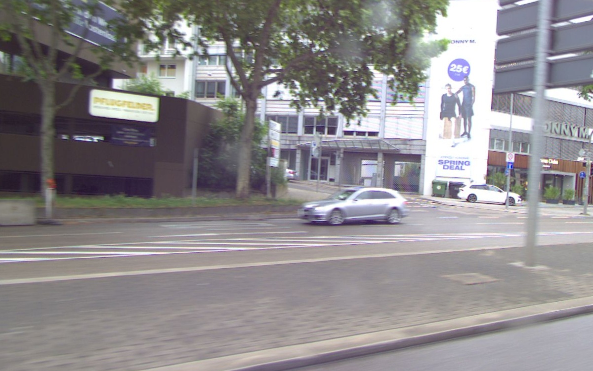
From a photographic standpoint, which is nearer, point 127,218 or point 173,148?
point 127,218

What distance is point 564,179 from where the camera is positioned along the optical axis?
147 feet

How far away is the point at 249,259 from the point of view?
874 centimetres

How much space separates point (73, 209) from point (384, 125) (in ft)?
104

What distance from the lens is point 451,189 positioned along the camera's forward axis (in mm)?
41769

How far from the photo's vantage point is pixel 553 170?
44.7 m

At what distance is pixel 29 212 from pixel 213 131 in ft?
47.0

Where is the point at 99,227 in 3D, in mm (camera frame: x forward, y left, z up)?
(14705, 5857, -1215)

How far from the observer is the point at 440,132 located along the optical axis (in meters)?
43.0

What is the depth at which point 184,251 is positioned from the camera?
9770 millimetres

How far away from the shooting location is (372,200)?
19.4 metres

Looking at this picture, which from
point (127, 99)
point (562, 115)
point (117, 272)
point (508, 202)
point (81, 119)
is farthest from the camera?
point (562, 115)

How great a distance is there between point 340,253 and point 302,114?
37.9m

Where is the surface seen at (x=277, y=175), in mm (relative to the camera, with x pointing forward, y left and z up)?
(30178, 1152, 560)

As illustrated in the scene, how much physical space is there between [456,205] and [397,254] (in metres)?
23.6

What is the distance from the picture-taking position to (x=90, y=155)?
2443cm

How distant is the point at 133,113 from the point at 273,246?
55.9 ft

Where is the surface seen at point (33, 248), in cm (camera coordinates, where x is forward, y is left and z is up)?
(1010, 536, -123)

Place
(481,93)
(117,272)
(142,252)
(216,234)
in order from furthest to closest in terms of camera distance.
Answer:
1. (481,93)
2. (216,234)
3. (142,252)
4. (117,272)

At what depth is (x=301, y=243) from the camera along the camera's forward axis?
451 inches

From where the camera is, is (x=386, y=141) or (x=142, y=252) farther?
(x=386, y=141)

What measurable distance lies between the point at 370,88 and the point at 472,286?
708 inches

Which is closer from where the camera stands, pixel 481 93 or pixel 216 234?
pixel 216 234
